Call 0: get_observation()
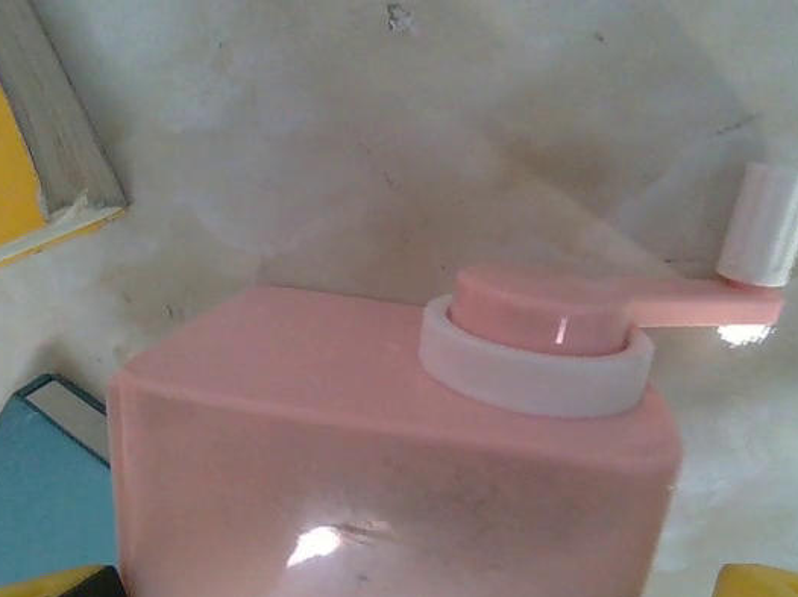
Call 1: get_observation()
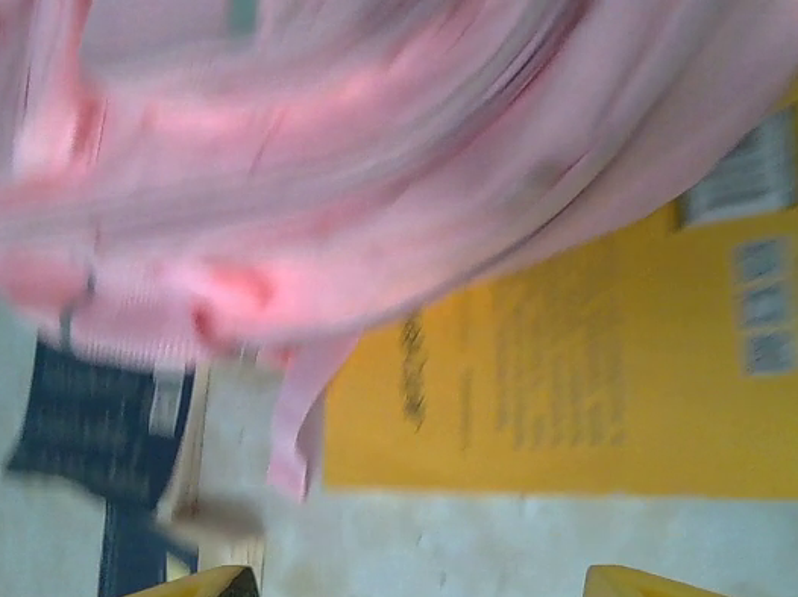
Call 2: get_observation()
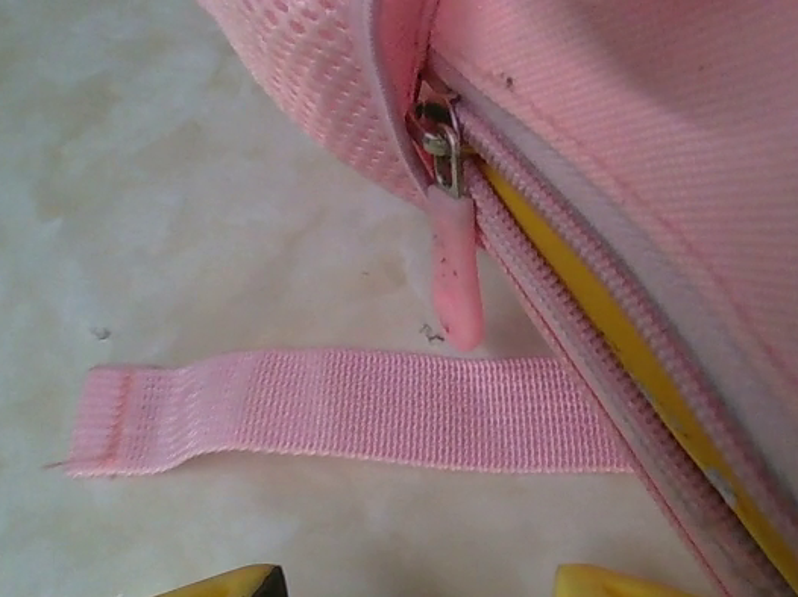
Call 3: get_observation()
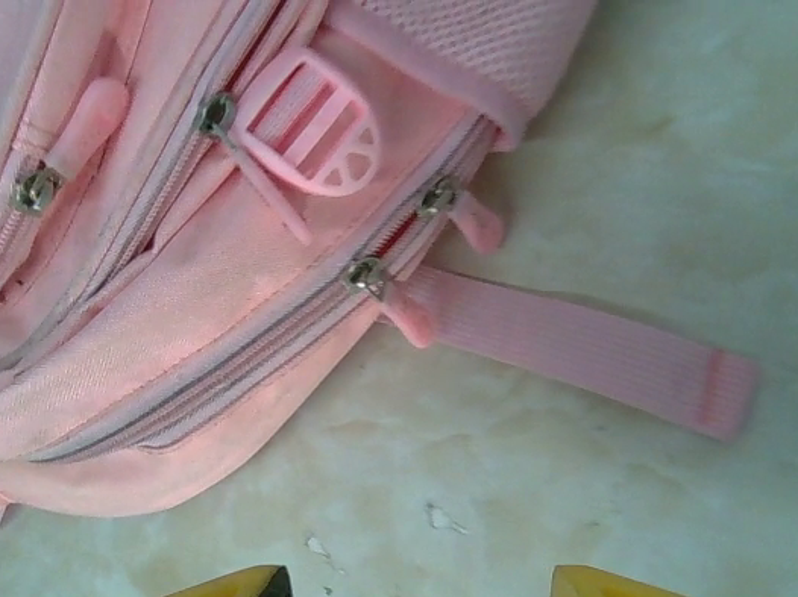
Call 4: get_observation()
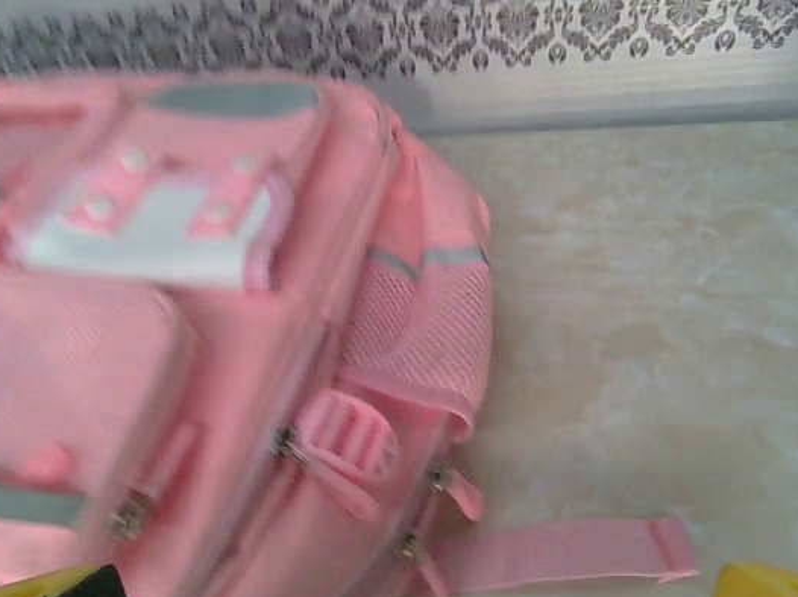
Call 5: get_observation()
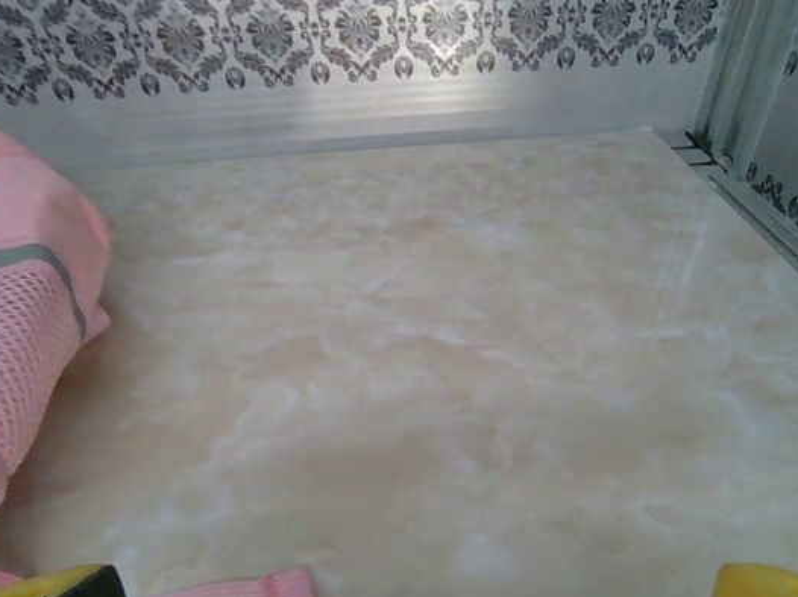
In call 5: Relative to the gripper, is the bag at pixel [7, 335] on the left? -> Yes
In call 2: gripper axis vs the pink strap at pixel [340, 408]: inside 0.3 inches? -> No
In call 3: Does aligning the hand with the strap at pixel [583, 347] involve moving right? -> Yes
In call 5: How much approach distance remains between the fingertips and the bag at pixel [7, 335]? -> 4.3 inches forward.
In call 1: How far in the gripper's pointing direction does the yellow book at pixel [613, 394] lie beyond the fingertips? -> Approx. 4.5 inches.
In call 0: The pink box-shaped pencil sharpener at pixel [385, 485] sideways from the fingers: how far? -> Estimate: 0.2 inches left.
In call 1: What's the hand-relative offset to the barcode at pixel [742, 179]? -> 4.2 inches right, 1.7 inches up and 5.3 inches forward, relative to the hand.
